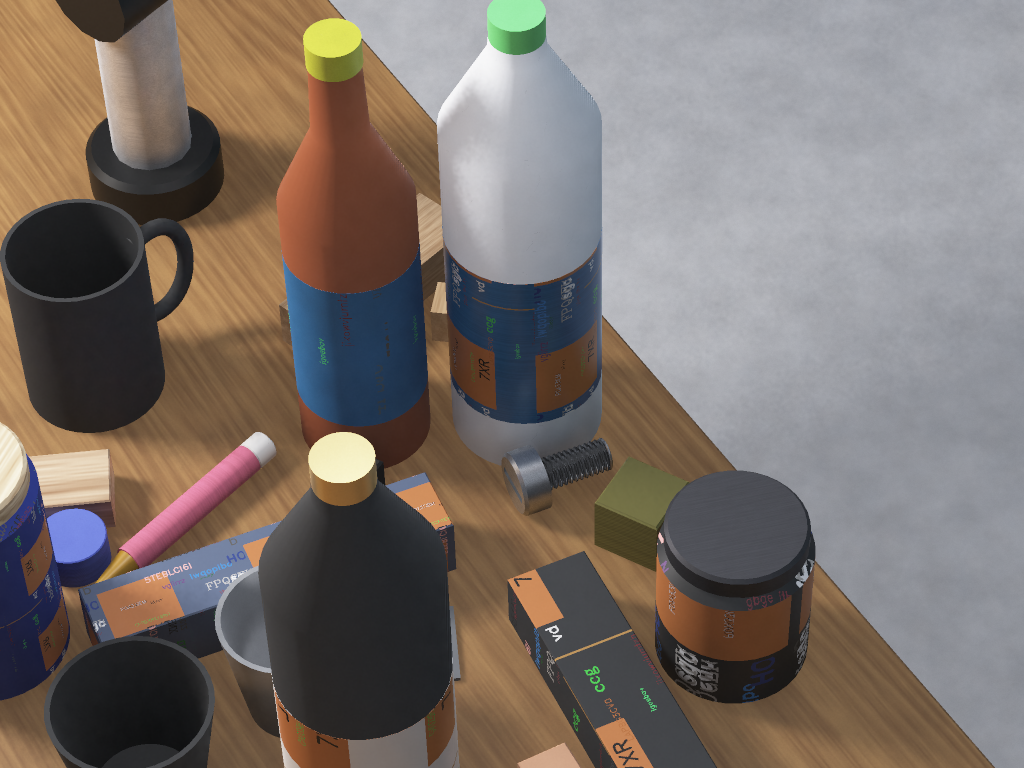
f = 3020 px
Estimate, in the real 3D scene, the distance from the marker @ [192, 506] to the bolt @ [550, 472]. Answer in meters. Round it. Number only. 0.2
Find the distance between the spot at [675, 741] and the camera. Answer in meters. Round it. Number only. 1.6
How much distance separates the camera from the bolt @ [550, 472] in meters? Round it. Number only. 1.7
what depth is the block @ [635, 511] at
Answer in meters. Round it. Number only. 1.7
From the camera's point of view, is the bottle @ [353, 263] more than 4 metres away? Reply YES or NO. NO
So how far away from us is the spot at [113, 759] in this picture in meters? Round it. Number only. 1.6
